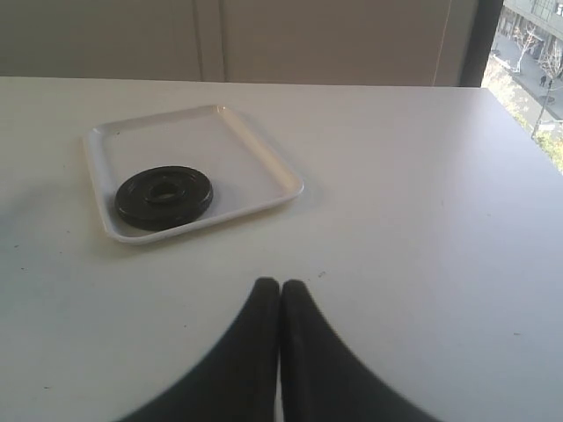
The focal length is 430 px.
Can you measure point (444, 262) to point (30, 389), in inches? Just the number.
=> 12.5
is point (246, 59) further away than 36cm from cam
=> yes
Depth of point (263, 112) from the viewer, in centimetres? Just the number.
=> 62.3
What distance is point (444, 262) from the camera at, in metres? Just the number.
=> 0.362
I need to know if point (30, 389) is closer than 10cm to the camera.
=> no
